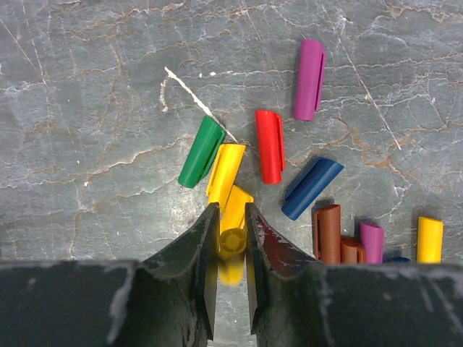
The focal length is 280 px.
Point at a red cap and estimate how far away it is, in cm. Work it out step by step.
Location: (269, 123)
Edges: (267, 111), (275, 183)
Span in pixels = sqrt((275 - 267)^2 + (183 - 111)^2) = 72 px
Actual span: about 4.0 cm
Distance from the camera = focal length * actual span / span in pixels = 280 * 4.0 / 72 = 15.6 cm
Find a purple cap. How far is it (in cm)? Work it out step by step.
Location: (311, 58)
Edges: (306, 120), (314, 40)
Span in pixels = sqrt((314 - 306)^2 + (120 - 40)^2) = 80 px
Actual span: about 4.1 cm
Distance from the camera = focal length * actual span / span in pixels = 280 * 4.1 / 80 = 14.3 cm
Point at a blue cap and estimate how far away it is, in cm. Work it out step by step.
Location: (315, 177)
Edges: (284, 212), (332, 160)
Span in pixels = sqrt((332 - 284)^2 + (212 - 160)^2) = 71 px
Actual span: about 4.0 cm
Distance from the camera = focal length * actual span / span in pixels = 280 * 4.0 / 71 = 15.8 cm
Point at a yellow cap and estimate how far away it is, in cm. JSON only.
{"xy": [430, 228], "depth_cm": 15.8}
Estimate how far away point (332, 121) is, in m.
0.162
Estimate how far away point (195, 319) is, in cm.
6.1
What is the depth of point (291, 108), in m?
0.162
